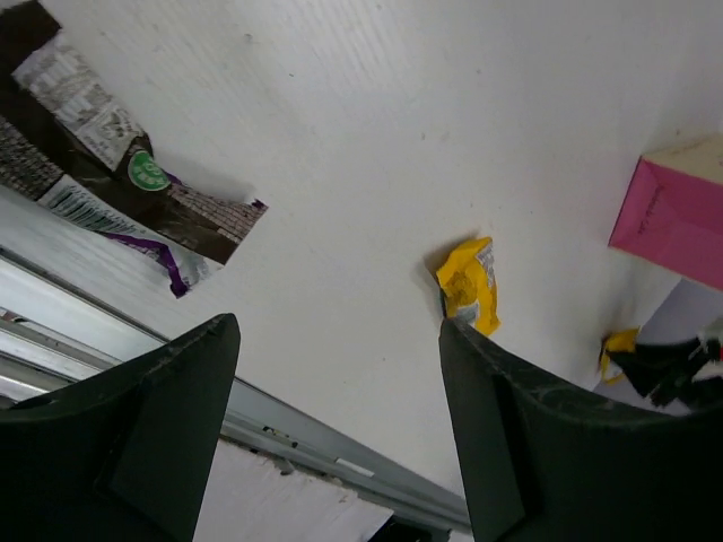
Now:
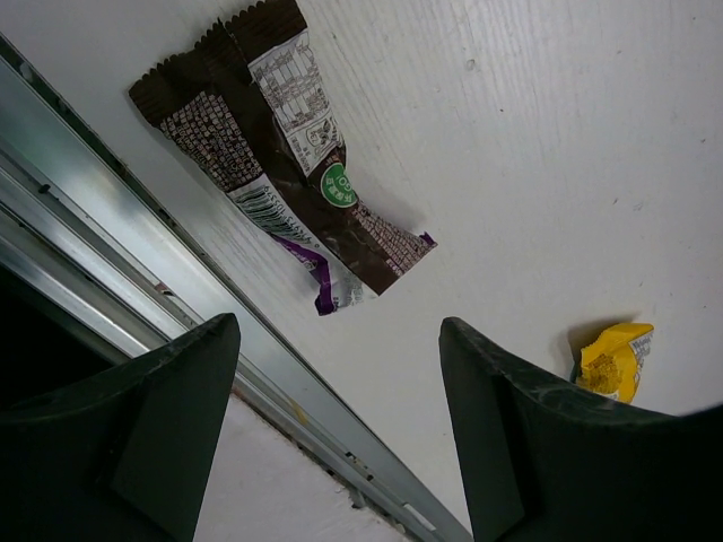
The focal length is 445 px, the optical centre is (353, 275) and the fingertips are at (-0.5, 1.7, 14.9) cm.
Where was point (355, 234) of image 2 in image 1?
[177, 212]
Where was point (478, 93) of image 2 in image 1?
[264, 63]
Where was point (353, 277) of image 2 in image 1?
[192, 253]
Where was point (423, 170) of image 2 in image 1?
[236, 143]
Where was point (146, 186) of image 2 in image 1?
out of view
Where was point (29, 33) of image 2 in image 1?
out of view
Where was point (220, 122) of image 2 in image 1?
[2, 133]
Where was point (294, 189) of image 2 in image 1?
[103, 183]
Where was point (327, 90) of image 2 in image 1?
[107, 85]
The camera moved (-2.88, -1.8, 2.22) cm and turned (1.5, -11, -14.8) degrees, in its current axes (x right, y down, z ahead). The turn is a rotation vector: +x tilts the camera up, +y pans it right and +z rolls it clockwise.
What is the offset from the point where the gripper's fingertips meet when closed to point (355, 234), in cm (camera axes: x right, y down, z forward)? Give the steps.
Same point in image 1: (177, 212)
Lens distortion: small
With the camera's turn undone = (177, 212) rotated by (-1.5, 11, 14.8) degrees = (288, 197)
Disparity in x = 288 - 355 = -67 px
Pixels from centre = 288 - 353 = -65 px
Depth = (focal length * move right - pixels from centre * move ahead) / disparity = (445 * (-2.88) - (-65) * 2.22) / (-67) = (-1281.6 - (-144.3)) / (-67) = -1137.3 / (-67) = 17.0 cm
Right of the camera = (x - centre x) * depth / focal length = (355 - 353) * 17.0 / 445 = 0.1 cm
Down from the camera = (y - centre y) * depth / focal length = (234 - 275) * 17.0 / 445 = -1.6 cm
Offset = (right, down, depth) - fingertips = (0.1, -1.6, 17.0) - (-0.5, 1.7, 14.9) = (0.6, -3.3, 2.1) cm
If I closed now, would that point be between the fingertips? no
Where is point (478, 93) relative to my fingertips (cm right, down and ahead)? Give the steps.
Same point in image 1: (264, 63)
Lens distortion: small
With the camera's turn undone = (264, 63) rotated by (-1.5, 11, 14.8) degrees = (404, 74)
Disparity in x = 404 - 478 = -74 px
Pixels from centre = 404 - 353 = 51 px
Depth = (focal length * move right - pixels from centre * move ahead) / disparity = (445 * (-2.88) - 51 * 2.22) / (-74) = (-1281.6 - 113.22) / (-74) = -1394.82 / (-74) = 18.8 cm
Right of the camera = (x - centre x) * depth / focal length = (478 - 353) * 18.8 / 445 = 5.3 cm
Down from the camera = (y - centre y) * depth / focal length = (93 - 275) * 18.8 / 445 = -7.7 cm
Offset = (right, down, depth) - fingertips = (5.3, -7.7, 18.8) - (-0.5, 1.7, 14.9) = (5.8, -9.4, 3.9) cm
If I closed now, would that point be between the fingertips? no
